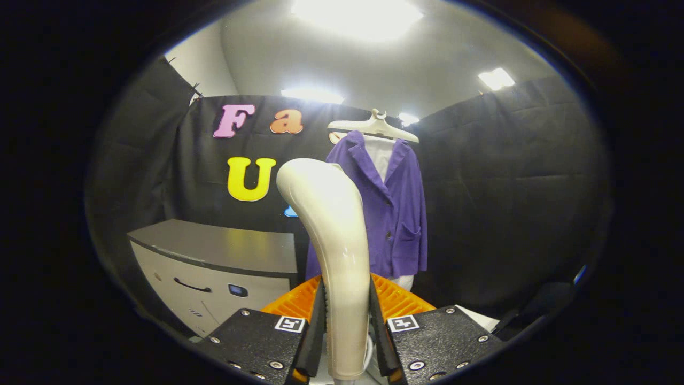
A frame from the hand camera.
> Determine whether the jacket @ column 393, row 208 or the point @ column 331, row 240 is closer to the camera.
I'd say the point @ column 331, row 240.
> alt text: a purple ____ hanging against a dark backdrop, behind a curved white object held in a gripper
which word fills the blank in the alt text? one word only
blazer
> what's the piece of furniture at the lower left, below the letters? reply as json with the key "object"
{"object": "cabinet"}
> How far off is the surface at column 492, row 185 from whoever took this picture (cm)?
It's 61.8 cm away.
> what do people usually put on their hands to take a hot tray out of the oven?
oven mitts
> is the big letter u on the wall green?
no, the u is yellow.
